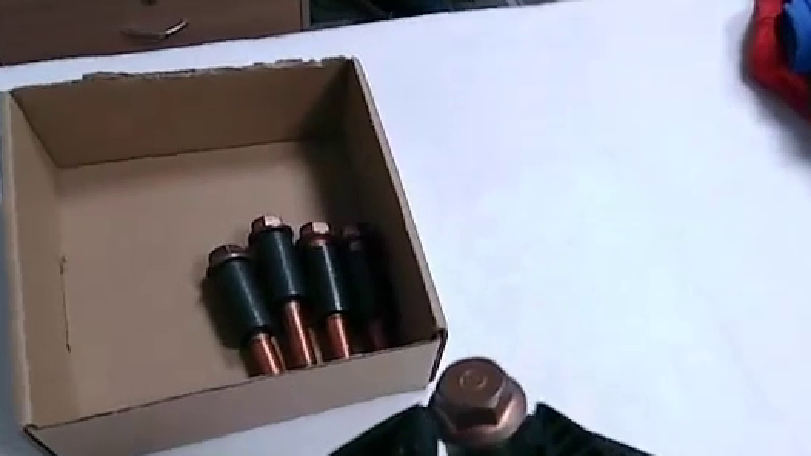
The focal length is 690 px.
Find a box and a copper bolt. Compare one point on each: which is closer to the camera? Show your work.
Box: at (131, 174), depth ~ 35.4 cm
Copper bolt: at (262, 347), depth ~ 30.8 cm
Depths: 30.8 < 35.4
Closer: copper bolt
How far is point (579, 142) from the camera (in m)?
0.41
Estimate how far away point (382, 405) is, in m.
0.31
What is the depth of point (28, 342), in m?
0.26
